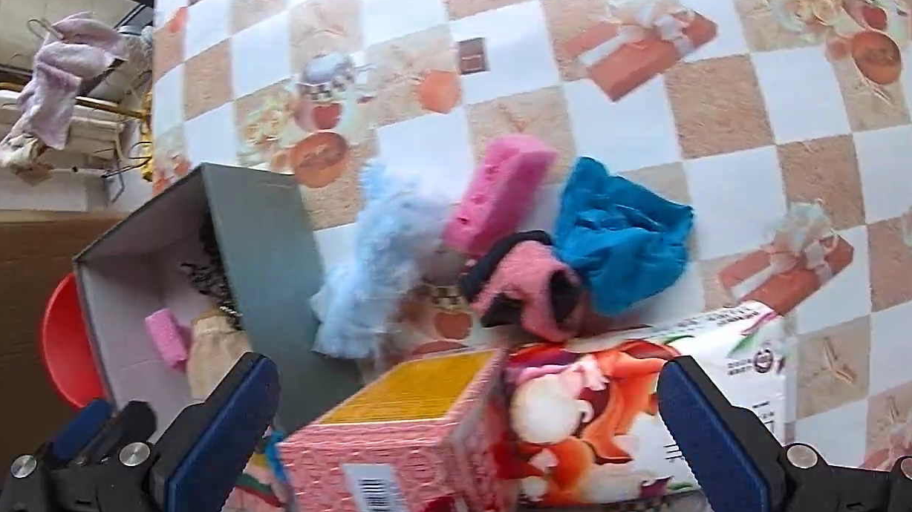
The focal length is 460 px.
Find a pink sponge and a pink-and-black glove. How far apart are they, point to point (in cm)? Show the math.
Pink sponge: at (502, 193), depth ≈ 23.7 cm
Pink-and-black glove: at (528, 286), depth ≈ 22.7 cm
Offset in the image plane ≈ 4.9 cm
Depth offset = 23.7 - 22.7 = 1.0 cm
Distance = √(offset in the image plane² + depth offset²) = √(4.9² + 1.0²) = 5.0 cm
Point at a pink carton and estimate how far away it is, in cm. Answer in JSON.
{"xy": [402, 475], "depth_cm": 14.8}
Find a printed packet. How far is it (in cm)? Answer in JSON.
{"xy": [610, 430], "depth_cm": 20.8}
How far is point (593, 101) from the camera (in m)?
0.27
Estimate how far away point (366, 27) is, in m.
0.31
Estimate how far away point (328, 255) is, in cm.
32.3
